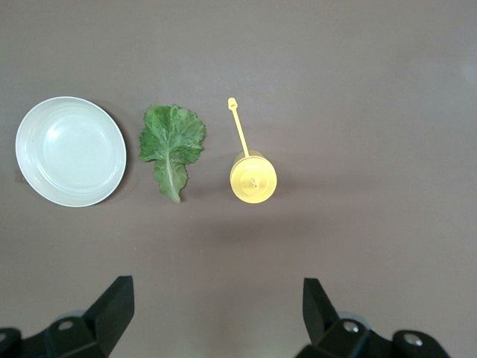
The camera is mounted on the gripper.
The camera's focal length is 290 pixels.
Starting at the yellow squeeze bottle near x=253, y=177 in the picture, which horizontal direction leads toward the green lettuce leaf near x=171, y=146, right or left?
left

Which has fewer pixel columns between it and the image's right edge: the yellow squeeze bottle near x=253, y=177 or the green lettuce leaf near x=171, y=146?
the yellow squeeze bottle

